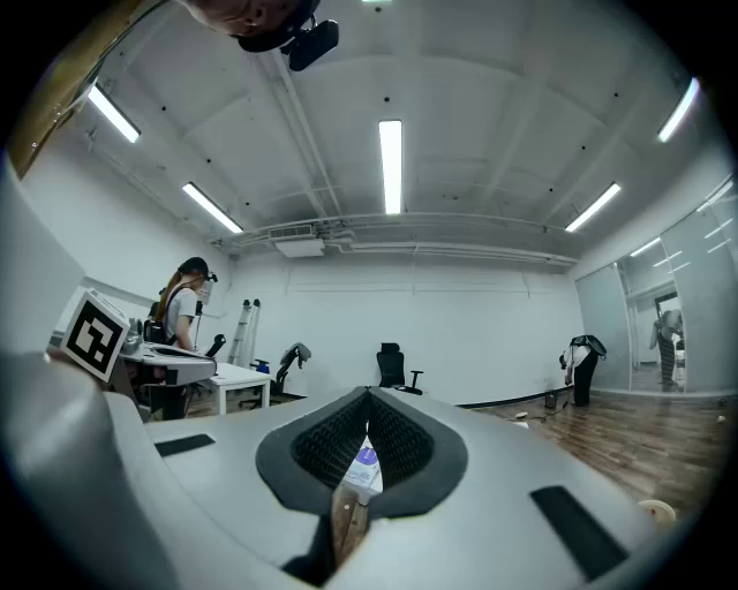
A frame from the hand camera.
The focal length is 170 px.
Depth-wise, point (x=256, y=255) exceeds point (x=228, y=226) by 4.5 ft.
Going straight from point (x=256, y=255) to point (x=429, y=234) covers 12.6 ft.
Measured from the camera, point (x=404, y=294) is 10.0 ft away.
Of point (x=277, y=396) and point (x=429, y=234), the one farther from the camera is point (x=429, y=234).
In this image, the depth of point (x=396, y=270) is roughly 10.4 ft.
The real-world distance between point (x=228, y=226) and point (x=396, y=270) is approximately 9.8 ft.
The distance separating point (x=464, y=310) and point (x=404, y=294) is roughly 3.7 ft.
